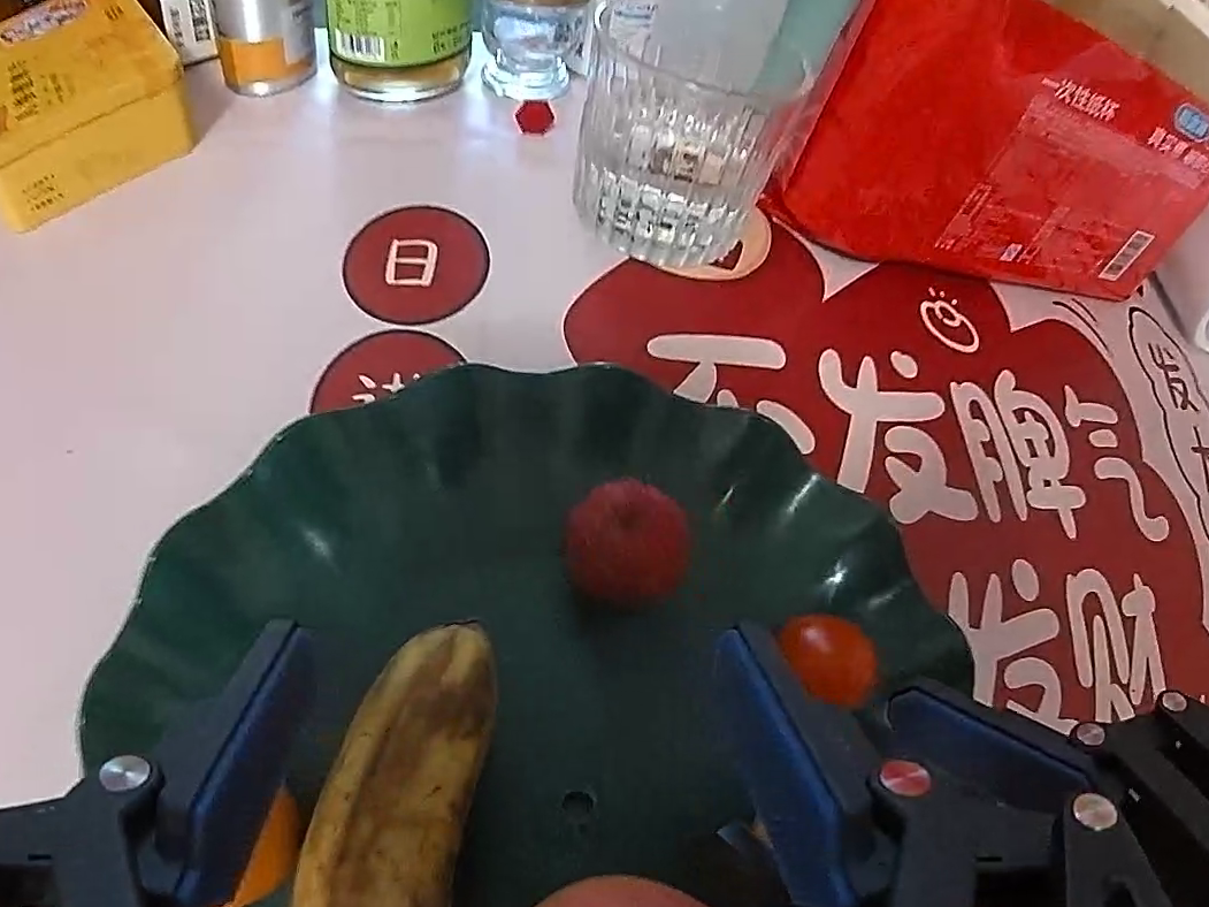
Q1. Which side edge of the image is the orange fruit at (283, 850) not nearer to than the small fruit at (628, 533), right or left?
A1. right

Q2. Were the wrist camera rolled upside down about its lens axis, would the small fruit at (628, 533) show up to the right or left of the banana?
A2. left

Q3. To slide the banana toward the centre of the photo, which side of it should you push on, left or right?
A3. left

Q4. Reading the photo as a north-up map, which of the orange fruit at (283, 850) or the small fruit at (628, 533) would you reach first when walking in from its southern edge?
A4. the orange fruit

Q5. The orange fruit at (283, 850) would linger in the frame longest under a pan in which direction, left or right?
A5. left

